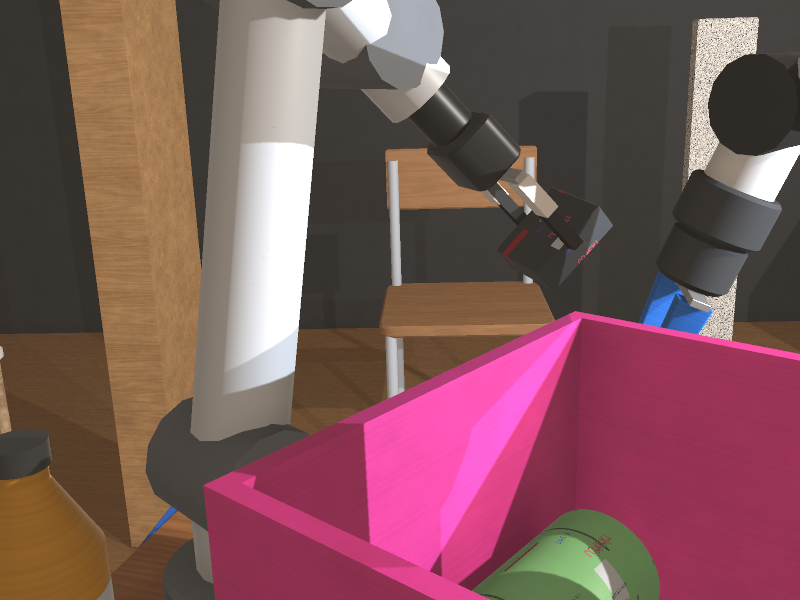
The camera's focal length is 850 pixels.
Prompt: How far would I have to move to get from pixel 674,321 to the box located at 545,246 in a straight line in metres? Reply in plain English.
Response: Somewhere around 0.160 m.

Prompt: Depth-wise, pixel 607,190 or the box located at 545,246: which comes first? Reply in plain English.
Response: The closer one is the box located at 545,246.

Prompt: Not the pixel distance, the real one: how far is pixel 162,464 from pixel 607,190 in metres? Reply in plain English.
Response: Best guess: 3.013 m.

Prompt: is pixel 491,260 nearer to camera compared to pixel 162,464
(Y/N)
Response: N

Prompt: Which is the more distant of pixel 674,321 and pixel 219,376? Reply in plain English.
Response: Pixel 674,321.

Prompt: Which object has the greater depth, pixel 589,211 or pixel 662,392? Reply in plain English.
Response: Looks like pixel 589,211.

